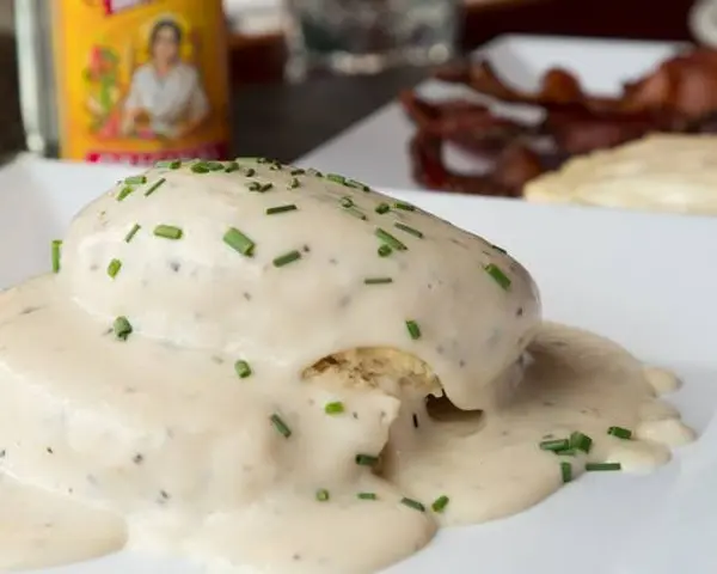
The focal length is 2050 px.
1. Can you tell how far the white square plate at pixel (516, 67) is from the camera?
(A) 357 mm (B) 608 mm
(B)
